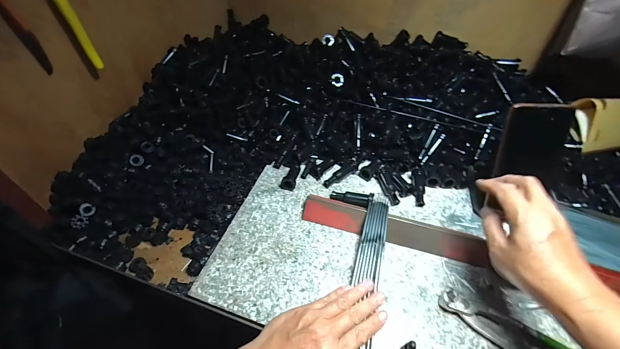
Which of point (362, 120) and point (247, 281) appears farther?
point (362, 120)

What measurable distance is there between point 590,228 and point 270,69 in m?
0.611

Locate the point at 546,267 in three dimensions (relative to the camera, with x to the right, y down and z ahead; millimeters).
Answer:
(212, 83, 252)

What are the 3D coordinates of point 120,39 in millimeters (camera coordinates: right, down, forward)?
(-297, -212, 440)

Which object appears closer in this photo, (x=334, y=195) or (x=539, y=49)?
(x=334, y=195)

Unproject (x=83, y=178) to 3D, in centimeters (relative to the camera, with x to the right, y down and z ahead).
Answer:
(-33.0, 0.6, 40.8)

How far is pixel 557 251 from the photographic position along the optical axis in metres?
0.255

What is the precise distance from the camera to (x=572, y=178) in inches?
18.38

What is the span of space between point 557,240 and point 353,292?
0.203 meters

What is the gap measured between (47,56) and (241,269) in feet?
1.169

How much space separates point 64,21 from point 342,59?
46.2 cm

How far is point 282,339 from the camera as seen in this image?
0.291 meters

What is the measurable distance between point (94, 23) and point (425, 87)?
0.549 m

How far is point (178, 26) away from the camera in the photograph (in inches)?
21.99

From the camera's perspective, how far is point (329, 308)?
0.311 meters

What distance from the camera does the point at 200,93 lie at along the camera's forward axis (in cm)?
52.4

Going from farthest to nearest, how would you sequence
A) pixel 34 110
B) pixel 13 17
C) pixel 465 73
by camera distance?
pixel 465 73 > pixel 34 110 > pixel 13 17

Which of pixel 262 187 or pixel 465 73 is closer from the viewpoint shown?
pixel 262 187

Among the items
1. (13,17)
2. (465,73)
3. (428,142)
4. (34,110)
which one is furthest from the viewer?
(465,73)

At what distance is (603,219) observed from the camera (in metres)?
0.414

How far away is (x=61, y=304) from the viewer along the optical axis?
347 mm

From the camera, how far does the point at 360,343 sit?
29.4cm

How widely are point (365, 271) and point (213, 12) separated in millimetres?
654
